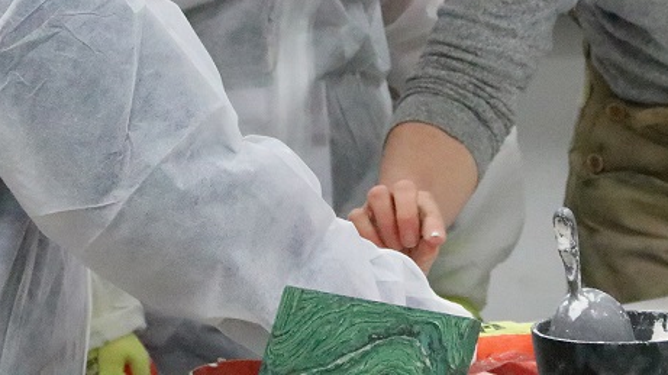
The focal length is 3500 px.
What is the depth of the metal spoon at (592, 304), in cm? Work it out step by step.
Opposite edges: (569, 208), (563, 339)
Real span across the view ≈ 10.2 cm
Apparent span = √((569 - 563)² + (339 - 208)²) = 131 px
Distance = focal length × real span / apparent span = 3500 × 10.2 / 131 = 272.5 cm
